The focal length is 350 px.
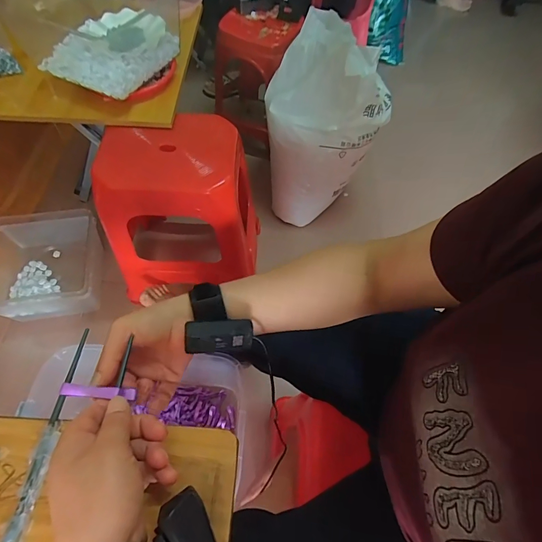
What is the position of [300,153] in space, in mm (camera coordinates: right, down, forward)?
(91, -362, 1091)

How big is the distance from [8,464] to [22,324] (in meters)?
1.03

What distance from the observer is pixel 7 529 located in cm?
27.1

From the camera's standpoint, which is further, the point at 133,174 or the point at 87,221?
the point at 87,221

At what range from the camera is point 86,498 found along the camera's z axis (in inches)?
8.76

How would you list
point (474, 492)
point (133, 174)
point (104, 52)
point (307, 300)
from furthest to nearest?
point (104, 52) > point (133, 174) > point (307, 300) > point (474, 492)

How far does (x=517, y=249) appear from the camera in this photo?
222 millimetres

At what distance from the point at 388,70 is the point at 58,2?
5.180ft

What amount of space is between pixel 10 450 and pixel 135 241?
3.293ft

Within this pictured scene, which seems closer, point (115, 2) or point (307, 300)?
point (307, 300)

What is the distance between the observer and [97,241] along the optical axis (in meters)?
1.22

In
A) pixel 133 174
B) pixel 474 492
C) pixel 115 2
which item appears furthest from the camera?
pixel 115 2

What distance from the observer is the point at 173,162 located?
836 mm

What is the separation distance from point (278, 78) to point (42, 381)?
3.428 ft

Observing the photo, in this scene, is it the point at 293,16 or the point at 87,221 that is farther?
the point at 293,16

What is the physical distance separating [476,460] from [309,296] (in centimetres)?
21.2

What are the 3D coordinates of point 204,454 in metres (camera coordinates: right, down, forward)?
(-0.057, 0.160, 0.306)

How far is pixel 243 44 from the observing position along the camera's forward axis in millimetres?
1232

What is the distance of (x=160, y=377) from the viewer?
0.40 meters

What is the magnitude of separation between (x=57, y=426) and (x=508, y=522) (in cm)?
35.1

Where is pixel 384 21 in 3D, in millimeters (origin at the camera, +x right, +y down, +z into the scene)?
(574, -1252, 1779)

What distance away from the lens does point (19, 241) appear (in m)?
1.18

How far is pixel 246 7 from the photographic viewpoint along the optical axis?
129.9cm
